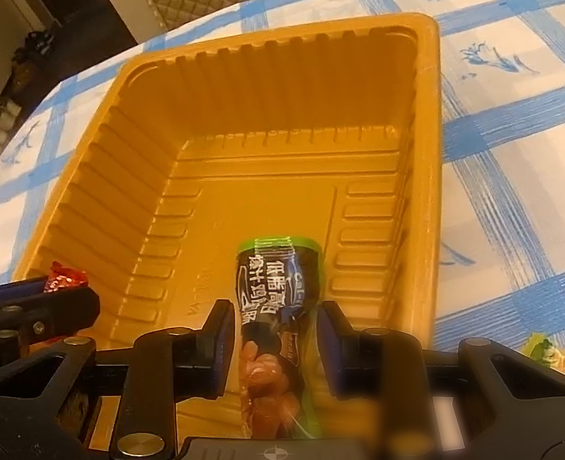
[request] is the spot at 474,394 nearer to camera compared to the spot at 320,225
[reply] yes
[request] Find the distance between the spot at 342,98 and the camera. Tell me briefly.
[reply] Depth: 27 cm.
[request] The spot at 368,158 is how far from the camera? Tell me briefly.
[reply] 27 cm.
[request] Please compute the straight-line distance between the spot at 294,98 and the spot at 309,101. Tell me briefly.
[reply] approx 1 cm
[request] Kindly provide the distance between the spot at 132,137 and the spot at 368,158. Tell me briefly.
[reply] 16 cm
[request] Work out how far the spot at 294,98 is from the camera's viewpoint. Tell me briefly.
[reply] Somewhere near 28 cm.
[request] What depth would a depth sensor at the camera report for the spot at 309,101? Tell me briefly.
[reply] I'd say 28 cm.
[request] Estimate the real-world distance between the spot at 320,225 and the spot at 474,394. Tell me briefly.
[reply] Around 18 cm.
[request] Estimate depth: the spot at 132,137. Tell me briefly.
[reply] About 29 cm from the camera.
